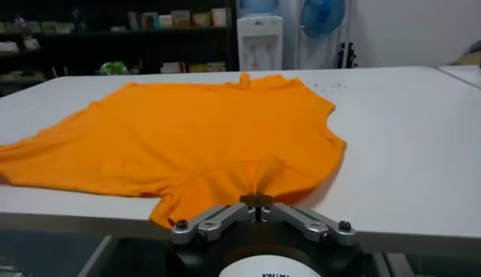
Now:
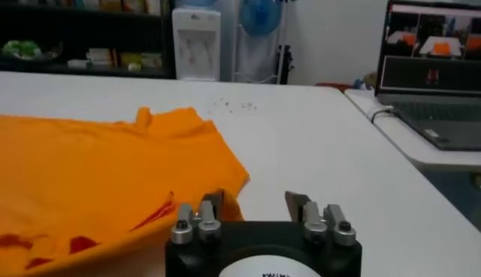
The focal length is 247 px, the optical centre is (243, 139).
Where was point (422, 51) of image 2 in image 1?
out of view
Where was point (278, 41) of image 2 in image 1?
[339, 39]
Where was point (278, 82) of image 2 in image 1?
hidden
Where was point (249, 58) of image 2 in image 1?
[309, 59]
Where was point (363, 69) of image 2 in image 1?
[439, 60]
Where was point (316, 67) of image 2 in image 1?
[382, 62]
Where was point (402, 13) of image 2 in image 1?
out of view
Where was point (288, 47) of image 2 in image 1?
[351, 44]
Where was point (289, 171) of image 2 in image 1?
[403, 133]
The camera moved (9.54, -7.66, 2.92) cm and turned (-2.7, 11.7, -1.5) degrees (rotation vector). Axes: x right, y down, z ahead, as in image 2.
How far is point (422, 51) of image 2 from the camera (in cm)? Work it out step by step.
In image 1: out of view, so can't triangulate
Depth by eye ≈ 66.6 cm
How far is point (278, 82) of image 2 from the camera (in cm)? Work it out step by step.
In image 1: hidden, so can't triangulate
Depth by eye ≈ 181.6 cm
